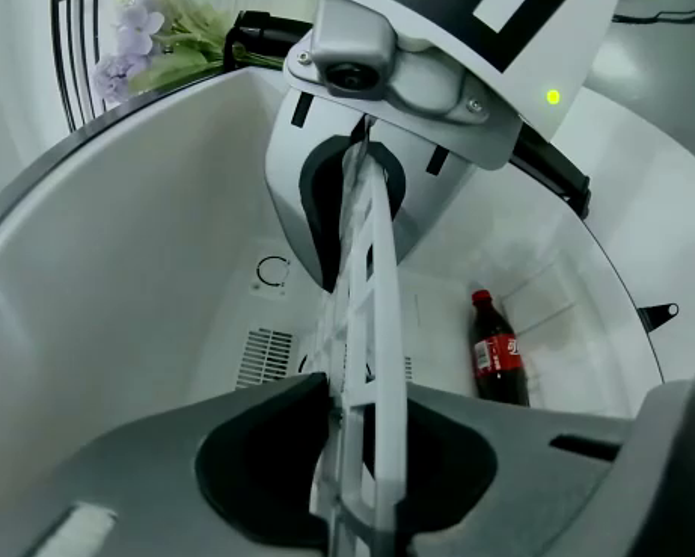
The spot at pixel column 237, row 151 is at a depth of 169 millimeters.
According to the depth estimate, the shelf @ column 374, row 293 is 91 millimeters from the camera.
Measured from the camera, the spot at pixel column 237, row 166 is 181 millimeters away.
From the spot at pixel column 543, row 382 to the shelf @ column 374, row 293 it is 303 millimeters.
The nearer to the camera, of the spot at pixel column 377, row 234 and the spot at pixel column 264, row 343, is the spot at pixel column 377, row 234.
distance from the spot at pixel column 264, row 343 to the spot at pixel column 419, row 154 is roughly 228 millimeters
